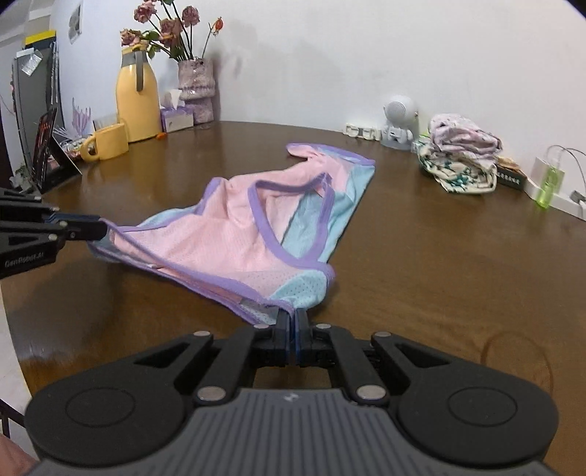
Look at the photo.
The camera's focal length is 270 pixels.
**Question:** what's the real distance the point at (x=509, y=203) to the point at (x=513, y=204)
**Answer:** 1 centimetre

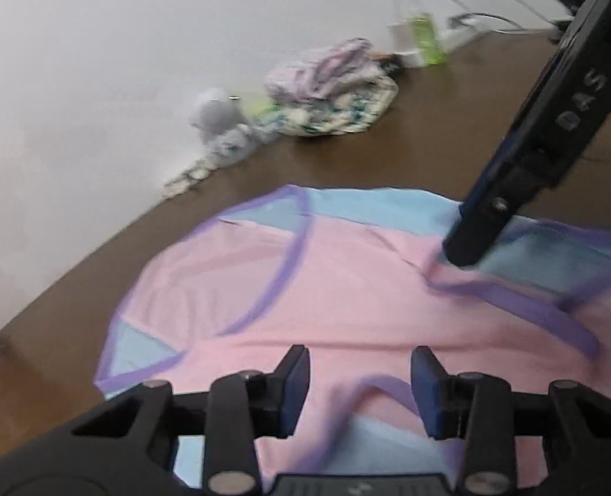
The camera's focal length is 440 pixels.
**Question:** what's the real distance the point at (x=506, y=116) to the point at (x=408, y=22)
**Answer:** 39 centimetres

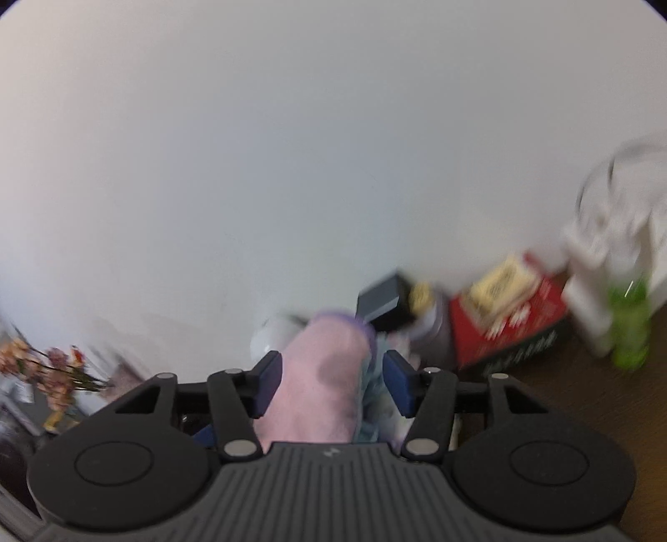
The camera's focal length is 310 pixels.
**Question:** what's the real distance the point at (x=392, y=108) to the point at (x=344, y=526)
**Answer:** 27 centimetres

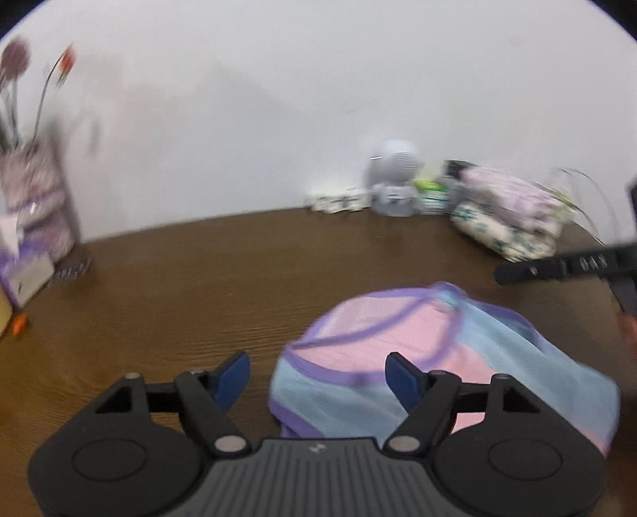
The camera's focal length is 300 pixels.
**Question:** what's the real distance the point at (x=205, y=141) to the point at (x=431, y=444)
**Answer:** 54 centimetres

